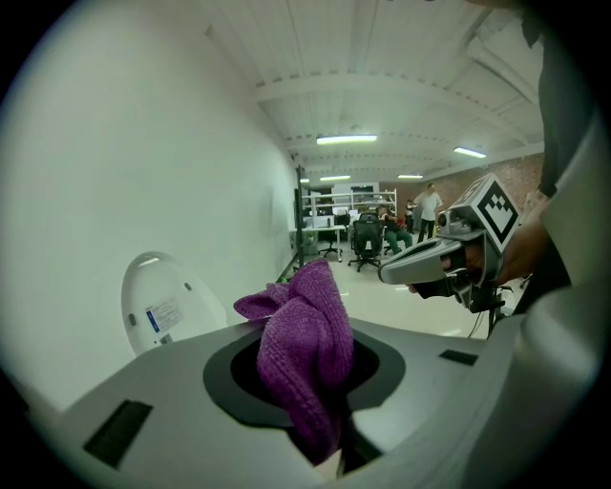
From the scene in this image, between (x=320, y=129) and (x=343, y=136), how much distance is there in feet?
2.072

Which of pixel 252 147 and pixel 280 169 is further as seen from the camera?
pixel 280 169

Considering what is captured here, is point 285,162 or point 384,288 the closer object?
point 384,288

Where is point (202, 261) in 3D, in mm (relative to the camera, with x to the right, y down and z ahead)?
(-602, 107, 740)

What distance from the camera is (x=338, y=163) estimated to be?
393.6 centimetres

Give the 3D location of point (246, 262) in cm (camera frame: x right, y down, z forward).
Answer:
(-54.0, 17.7, 126.9)

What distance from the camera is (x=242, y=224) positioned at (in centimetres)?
123.2

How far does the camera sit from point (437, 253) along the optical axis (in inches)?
5.36

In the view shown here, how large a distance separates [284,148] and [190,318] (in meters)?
3.450

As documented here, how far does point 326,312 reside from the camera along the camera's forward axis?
7.2cm

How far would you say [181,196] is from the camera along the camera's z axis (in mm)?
590

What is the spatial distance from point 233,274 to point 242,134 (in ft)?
4.412

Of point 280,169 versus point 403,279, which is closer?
point 403,279

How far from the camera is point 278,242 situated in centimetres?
223.6

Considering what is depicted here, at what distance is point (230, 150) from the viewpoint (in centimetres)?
99.7

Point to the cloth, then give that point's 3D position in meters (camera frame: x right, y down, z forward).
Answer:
[308,349], at (0.002, 0.051, 0.061)

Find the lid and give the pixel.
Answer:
(157, 304)

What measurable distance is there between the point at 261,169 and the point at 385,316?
7.309 ft

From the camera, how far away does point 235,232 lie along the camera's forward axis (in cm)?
111.6
